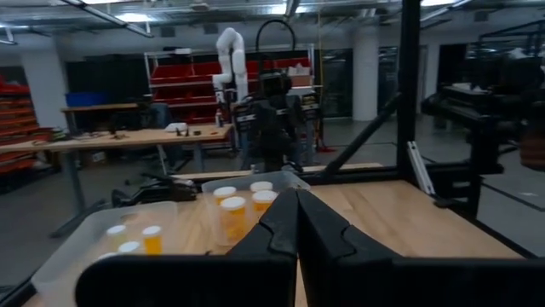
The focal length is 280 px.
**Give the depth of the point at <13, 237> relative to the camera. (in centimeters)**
approx. 227.4 centimeters

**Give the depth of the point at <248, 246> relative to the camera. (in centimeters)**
approx. 6.2 centimeters

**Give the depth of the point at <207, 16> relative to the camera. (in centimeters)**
approx. 475.8 centimeters

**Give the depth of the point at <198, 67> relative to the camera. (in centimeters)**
approx. 394.9 centimeters

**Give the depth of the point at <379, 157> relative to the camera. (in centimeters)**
approx. 387.3 centimeters

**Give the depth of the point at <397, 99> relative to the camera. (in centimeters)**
approx. 74.8 centimeters

